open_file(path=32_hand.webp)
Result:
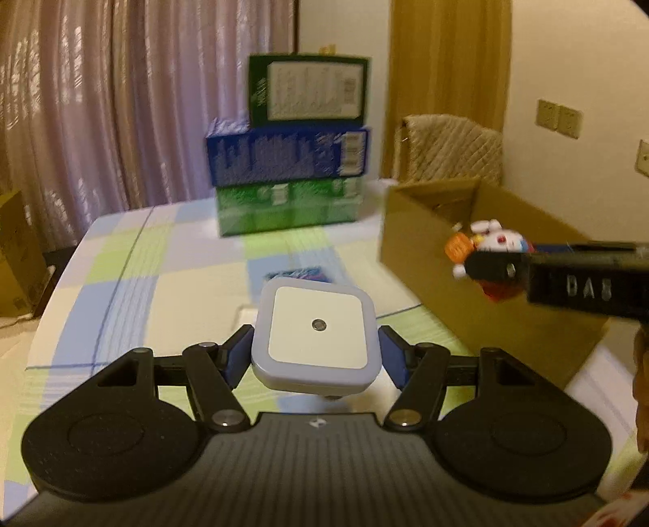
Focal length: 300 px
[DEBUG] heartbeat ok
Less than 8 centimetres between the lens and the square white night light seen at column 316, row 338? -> no
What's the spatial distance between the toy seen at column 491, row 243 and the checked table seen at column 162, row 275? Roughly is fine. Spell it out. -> forty-four centimetres
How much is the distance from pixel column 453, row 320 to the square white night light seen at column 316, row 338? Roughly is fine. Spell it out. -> twenty-six centimetres
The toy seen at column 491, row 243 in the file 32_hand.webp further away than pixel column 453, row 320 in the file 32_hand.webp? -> no
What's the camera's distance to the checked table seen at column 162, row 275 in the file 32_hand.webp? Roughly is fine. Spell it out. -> forty-three centimetres
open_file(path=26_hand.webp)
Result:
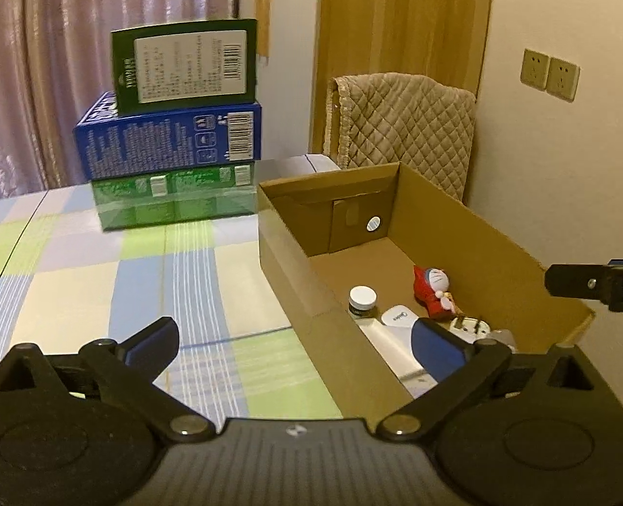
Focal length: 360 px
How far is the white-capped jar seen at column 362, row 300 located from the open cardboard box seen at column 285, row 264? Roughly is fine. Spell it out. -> ten centimetres
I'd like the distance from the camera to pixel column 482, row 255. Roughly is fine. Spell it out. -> thirty-nine centimetres
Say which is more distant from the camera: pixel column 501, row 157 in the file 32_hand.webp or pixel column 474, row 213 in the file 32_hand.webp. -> pixel column 501, row 157 in the file 32_hand.webp
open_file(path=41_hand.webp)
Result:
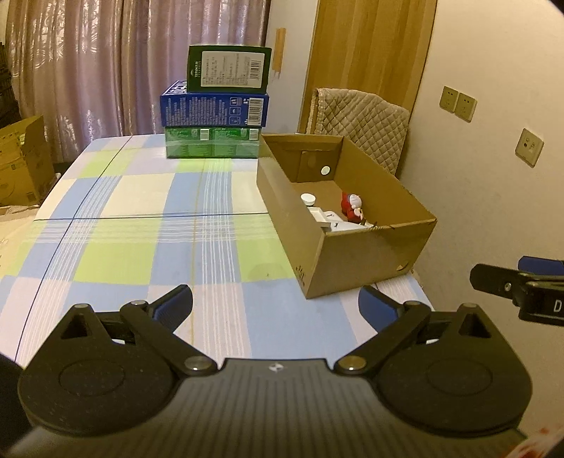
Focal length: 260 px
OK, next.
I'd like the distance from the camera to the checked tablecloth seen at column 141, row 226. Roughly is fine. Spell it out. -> forty-six centimetres
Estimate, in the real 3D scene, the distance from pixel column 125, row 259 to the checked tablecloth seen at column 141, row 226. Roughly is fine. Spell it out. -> nine centimetres
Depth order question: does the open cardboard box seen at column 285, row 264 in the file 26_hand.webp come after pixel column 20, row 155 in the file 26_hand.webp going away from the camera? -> no
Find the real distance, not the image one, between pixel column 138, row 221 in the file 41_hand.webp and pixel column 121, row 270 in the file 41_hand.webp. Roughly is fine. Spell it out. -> thirteen centimetres
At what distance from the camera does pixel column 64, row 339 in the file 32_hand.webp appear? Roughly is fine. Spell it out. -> thirty centimetres
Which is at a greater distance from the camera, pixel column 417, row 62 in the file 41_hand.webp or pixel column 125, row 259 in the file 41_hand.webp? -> pixel column 417, row 62 in the file 41_hand.webp
